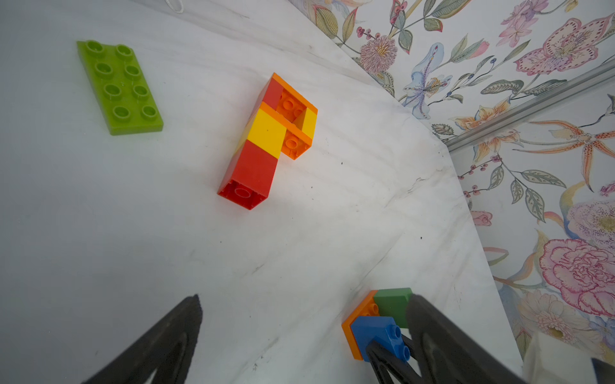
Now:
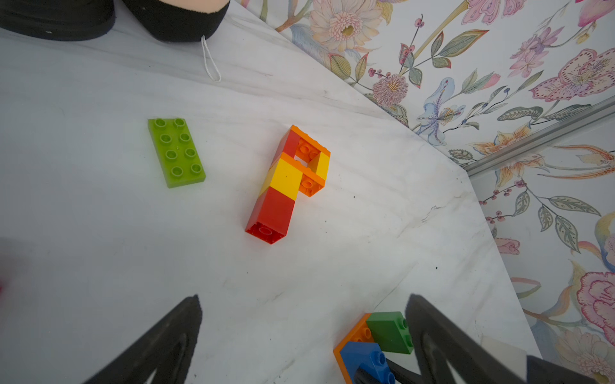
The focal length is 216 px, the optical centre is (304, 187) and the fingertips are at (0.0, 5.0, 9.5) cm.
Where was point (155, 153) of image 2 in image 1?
[89, 85]
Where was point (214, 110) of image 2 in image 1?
[175, 47]
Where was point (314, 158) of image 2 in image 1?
[299, 116]
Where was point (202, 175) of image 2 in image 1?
[158, 122]
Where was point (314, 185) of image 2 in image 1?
[300, 145]
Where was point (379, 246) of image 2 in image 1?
[368, 215]
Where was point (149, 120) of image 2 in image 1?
[78, 42]
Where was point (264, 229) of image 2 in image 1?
[241, 191]
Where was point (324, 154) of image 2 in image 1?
[311, 110]
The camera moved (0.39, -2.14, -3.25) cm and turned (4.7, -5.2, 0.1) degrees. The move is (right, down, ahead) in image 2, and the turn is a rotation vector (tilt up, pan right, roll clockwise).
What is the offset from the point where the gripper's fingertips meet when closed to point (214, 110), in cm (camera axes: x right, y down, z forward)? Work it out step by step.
In image 1: (175, 47)
Lens distortion: small
Corrected for the turn = (175, 47) rotated by (-4.7, 5.2, -0.1) degrees = (205, 77)
Shift in y = 77 - 110 = -33 px
Pixels from centre = 77 - 187 = -110 px
Depth = (focal length * move down - pixels from centre * move ahead) / shift = (216 * (-2.14) - (-110) * (-3.25)) / (-33) = (-462.24 - 357.5) / (-33) = -819.74 / (-33) = 24.8 cm
Right of the camera ~ -10.3 cm
Down from the camera ~ -8.2 cm
From the fingertips = (right, down, depth) - fingertips = (-10.3, -8.2, 24.8) - (0.0, 5.0, 9.5) = (-10.3, -13.2, 15.3) cm
Between the fingers? no
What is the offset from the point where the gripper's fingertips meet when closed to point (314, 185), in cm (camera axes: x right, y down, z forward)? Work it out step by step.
In image 1: (300, 145)
Lens distortion: small, but non-square pixels can throw off triangulation
Depth ~ 26.9 cm
Right of the camera = (x - centre x) * depth / focal length = (314 - 304) * 26.9 / 216 = 1.2 cm
Down from the camera = (y - centre y) * depth / focal length = (185 - 187) * 26.9 / 216 = -0.2 cm
From the fingertips = (right, down, depth) - fingertips = (1.2, -0.2, 26.9) - (0.0, 5.0, 9.5) = (1.2, -5.2, 17.4) cm
Between the fingers? no
